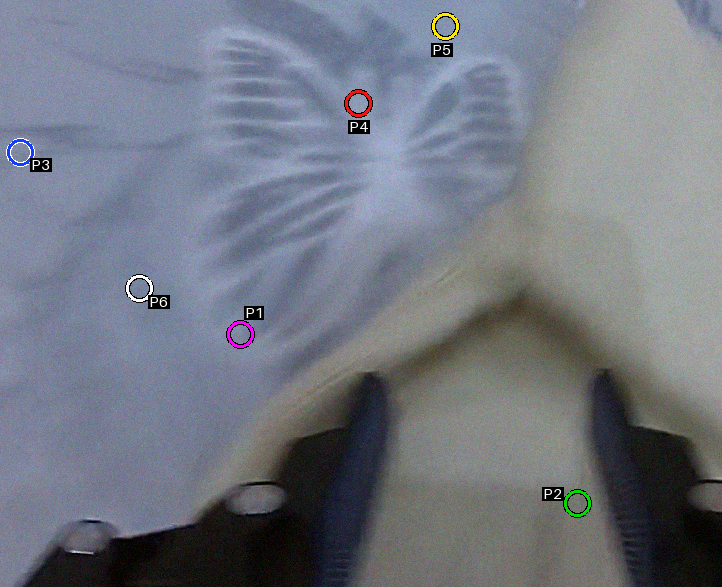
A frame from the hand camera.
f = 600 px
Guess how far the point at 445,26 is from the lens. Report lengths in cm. Around 21.3 cm
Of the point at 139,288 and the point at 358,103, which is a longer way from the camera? The point at 358,103
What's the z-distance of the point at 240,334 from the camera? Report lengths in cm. Around 14.5 cm
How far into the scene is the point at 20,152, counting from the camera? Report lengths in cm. Around 14.7 cm
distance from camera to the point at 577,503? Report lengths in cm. Around 14.4 cm
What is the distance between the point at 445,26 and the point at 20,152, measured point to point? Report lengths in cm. Around 15.8 cm
